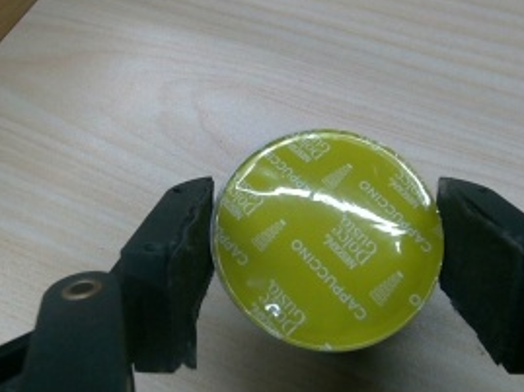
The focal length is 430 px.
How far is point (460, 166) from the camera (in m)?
0.142
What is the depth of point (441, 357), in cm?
11.5
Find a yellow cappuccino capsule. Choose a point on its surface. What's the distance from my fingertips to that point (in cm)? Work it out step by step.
Where the fingertips would meet: at (320, 203), depth ≈ 11.2 cm
Yellow cappuccino capsule: at (326, 238), depth ≈ 8.0 cm
Forward = object depth − fingertip depth = 8.0 − 11.2 = -3.2 cm
Right of the fingertips ≈ -0.2 cm
Down from the fingertips ≈ 0.5 cm
Distance = √(forward² + right² + down²) = √((-3.2)² + (-0.2)² + 0.5²) = 3.2 cm
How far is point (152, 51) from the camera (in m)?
0.165
